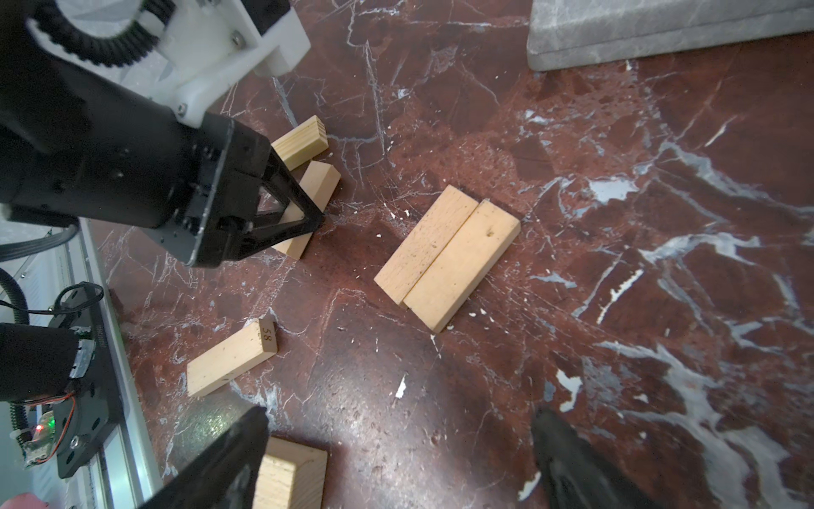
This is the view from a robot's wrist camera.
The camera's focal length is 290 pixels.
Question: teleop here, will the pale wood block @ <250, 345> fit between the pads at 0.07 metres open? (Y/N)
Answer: Y.

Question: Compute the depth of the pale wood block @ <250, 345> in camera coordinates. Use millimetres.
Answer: 207 millimetres.

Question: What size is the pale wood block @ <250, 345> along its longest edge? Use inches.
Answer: 3.1 inches.

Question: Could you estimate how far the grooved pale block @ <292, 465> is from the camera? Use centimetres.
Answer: 15.1 centimetres.

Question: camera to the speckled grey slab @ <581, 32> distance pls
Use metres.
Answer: 0.167 metres.

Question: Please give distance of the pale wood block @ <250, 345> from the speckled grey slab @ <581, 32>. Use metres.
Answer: 0.284 metres.

